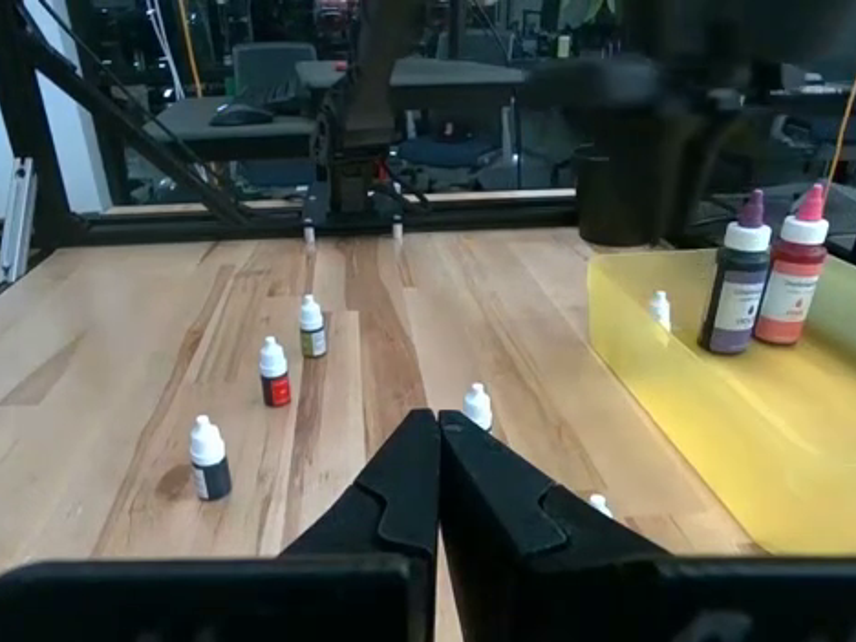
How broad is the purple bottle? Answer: 3.3cm.
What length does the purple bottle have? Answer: 12.1cm.
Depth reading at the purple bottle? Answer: 41.8cm.
